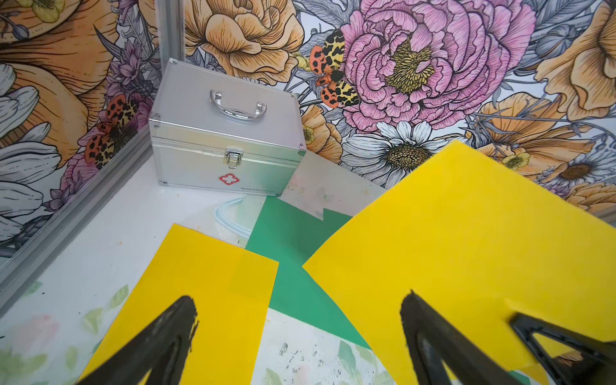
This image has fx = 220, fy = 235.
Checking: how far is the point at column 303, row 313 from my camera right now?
15.7 in

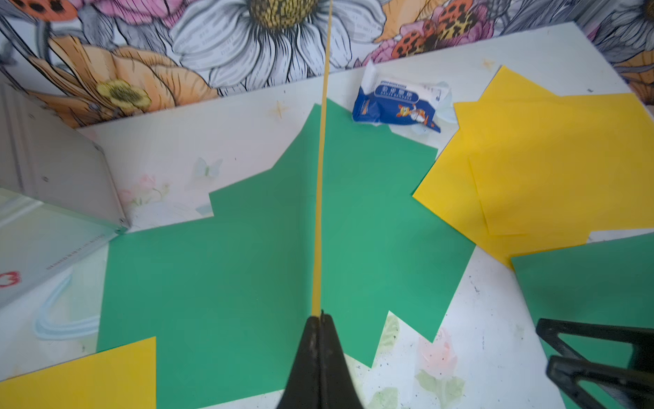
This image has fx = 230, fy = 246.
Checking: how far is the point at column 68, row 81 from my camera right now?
12.4 in

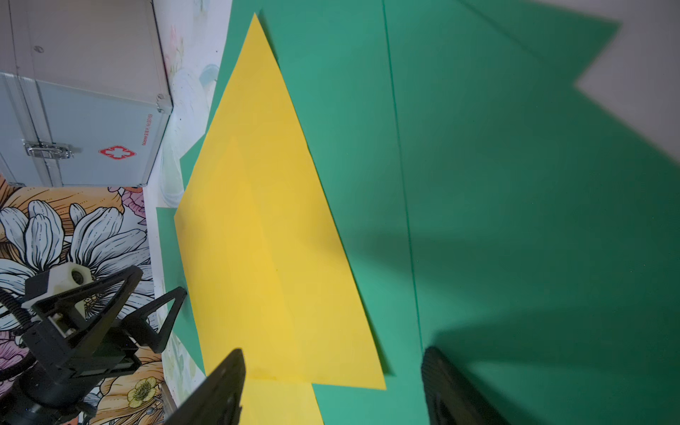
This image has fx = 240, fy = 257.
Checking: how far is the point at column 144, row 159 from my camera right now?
15.0 in

